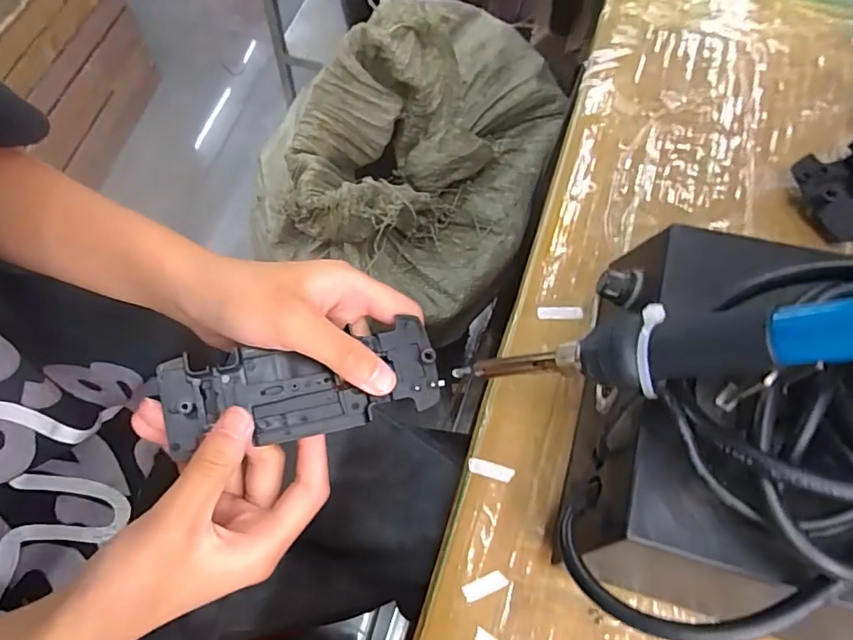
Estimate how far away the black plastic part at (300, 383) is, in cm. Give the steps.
Endpoints: (162, 413), (436, 364)
Real size ≈ 13.1 cm
Size in pixels = √((436 - 162)² + (413 - 364)²) = 278 px
Focal length ≈ 520 px
Distance = focal length · real size / size in pixels = 520 · 13.1 / 278 = 24.5 cm
